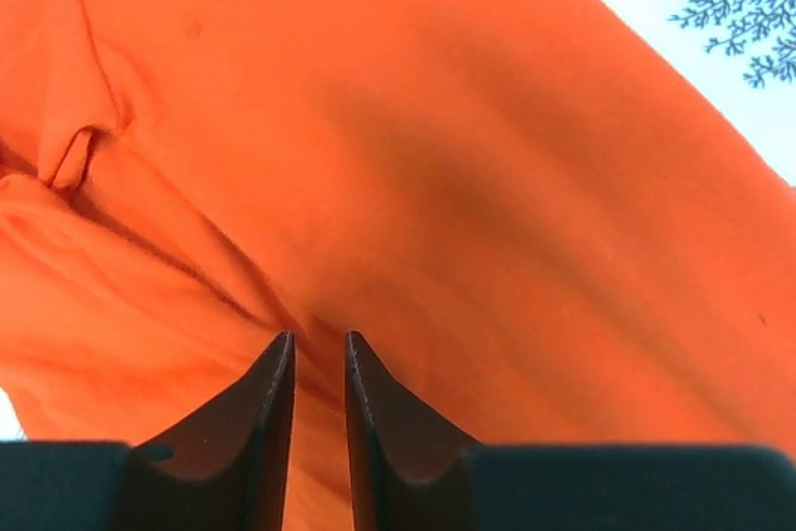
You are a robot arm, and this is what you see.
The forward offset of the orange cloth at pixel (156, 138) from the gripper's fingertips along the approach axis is 52 mm.
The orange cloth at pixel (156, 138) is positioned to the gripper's left.
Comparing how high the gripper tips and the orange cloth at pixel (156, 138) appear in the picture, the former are lower.
